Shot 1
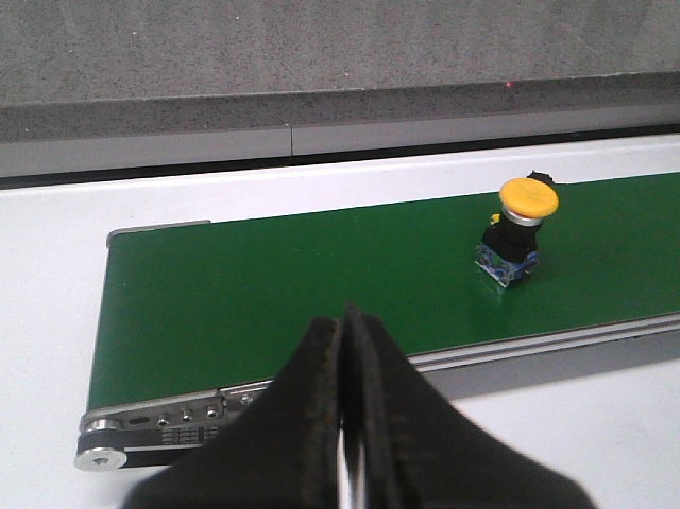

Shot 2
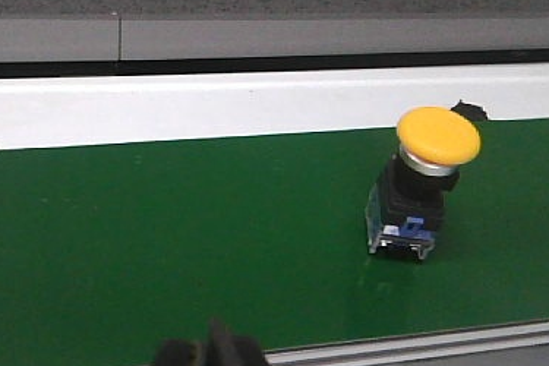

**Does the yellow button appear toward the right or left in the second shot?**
right

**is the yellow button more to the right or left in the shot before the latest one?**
right

